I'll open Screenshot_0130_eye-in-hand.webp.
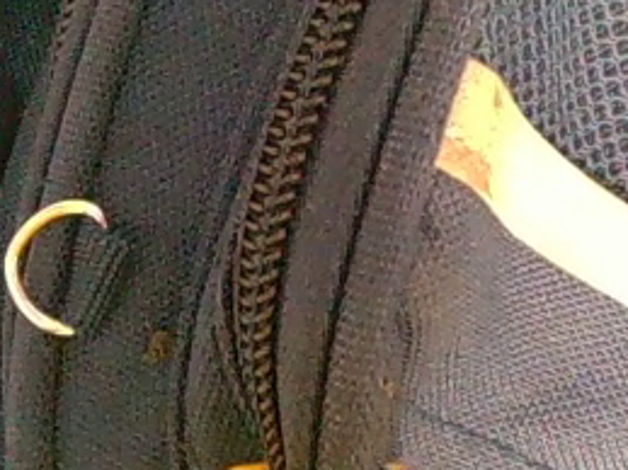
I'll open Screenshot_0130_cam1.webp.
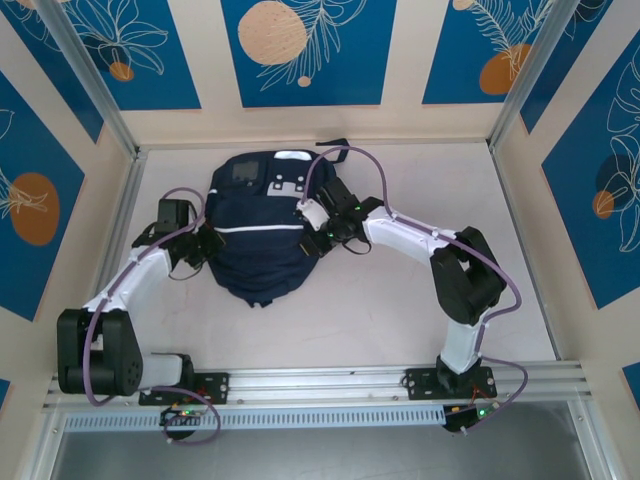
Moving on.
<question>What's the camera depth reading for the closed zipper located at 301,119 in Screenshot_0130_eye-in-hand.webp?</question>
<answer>The closed zipper located at 301,119 in Screenshot_0130_eye-in-hand.webp sits about 83 millimetres away.</answer>
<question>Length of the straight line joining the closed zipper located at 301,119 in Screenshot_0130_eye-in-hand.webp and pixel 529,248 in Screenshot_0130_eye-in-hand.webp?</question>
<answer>Just about 33 millimetres.</answer>
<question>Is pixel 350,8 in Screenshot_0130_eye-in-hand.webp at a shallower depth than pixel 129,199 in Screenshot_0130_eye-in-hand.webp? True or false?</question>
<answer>True.</answer>
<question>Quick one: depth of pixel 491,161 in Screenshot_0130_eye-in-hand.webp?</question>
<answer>It's 97 millimetres away.</answer>
